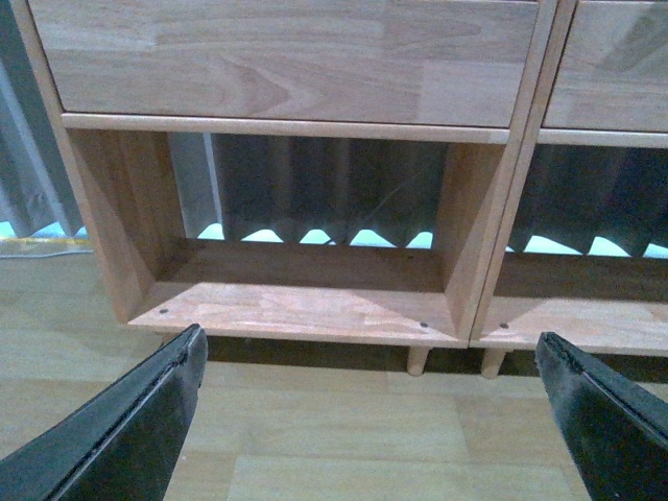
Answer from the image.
I'd like the distance from the camera to the point at (69, 438). I need it in centimeters.
6.5
Let me check the distance from the point at (291, 420) to the point at (278, 420). I need it in centimeters.
2.2
how far away is the point at (278, 420) from the camera in this shot
I need it in centimeters.
68.3
